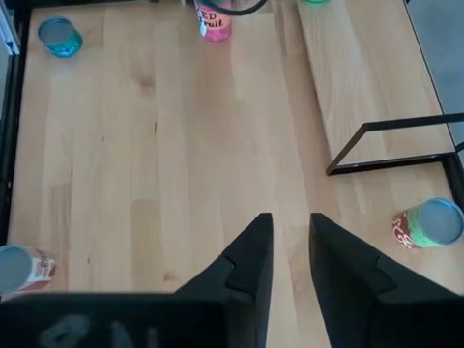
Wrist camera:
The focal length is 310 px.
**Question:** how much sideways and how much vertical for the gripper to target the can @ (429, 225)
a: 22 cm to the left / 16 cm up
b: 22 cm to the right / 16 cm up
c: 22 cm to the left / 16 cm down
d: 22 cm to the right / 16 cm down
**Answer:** d

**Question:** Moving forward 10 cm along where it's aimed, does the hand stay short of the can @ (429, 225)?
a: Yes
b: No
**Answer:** a

